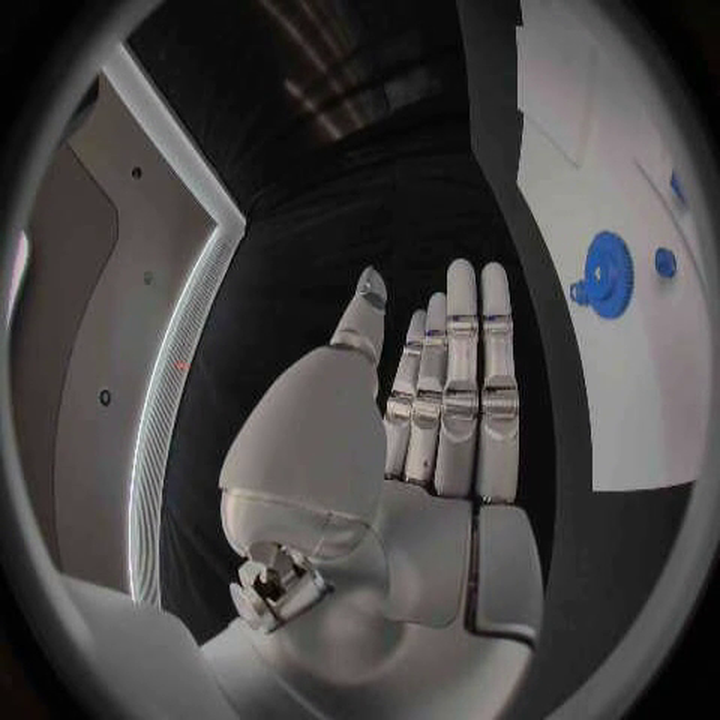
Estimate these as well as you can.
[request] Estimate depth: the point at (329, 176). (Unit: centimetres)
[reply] 110.9 centimetres
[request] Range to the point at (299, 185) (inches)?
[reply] 45.3 inches
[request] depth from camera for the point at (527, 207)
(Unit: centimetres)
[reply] 25.6 centimetres
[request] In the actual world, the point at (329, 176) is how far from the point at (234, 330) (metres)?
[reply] 0.973 metres
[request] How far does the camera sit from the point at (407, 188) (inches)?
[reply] 36.1 inches
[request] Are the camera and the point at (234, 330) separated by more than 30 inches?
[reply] Yes
